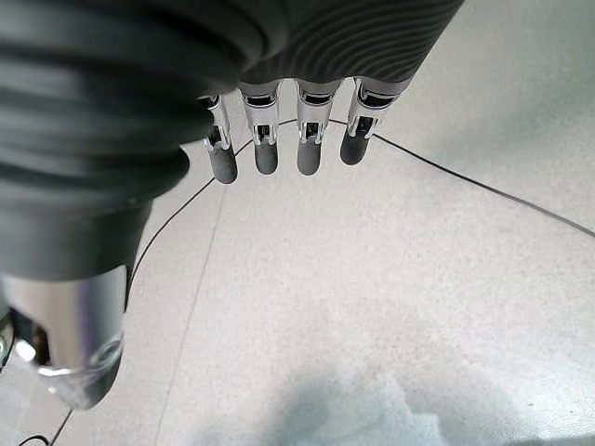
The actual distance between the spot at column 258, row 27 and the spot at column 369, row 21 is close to 28 mm.
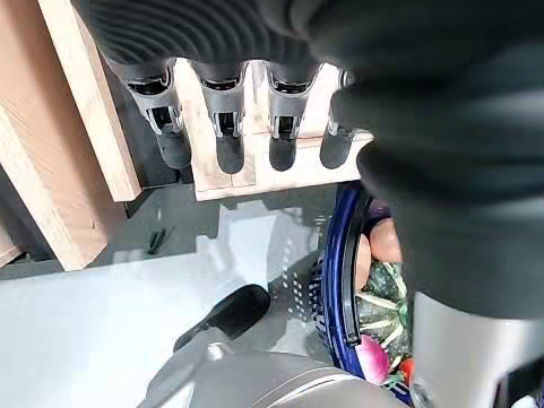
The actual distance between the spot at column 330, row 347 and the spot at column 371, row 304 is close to 180 mm.
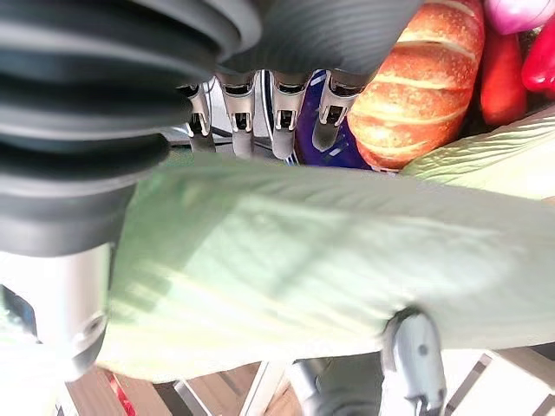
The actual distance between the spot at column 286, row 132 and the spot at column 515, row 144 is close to 251 mm.
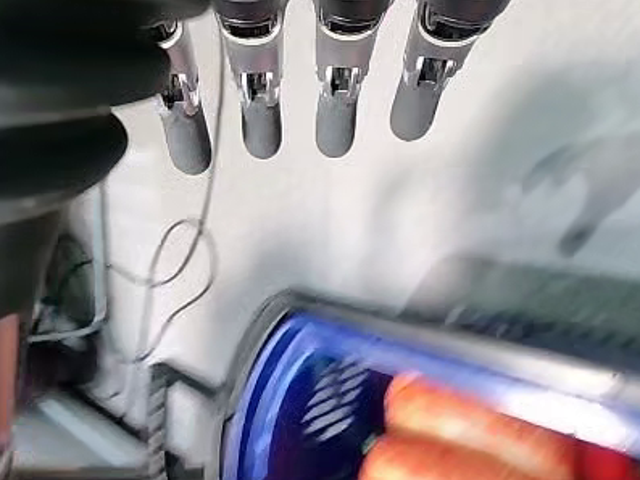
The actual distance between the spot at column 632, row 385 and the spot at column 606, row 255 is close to 370 mm.
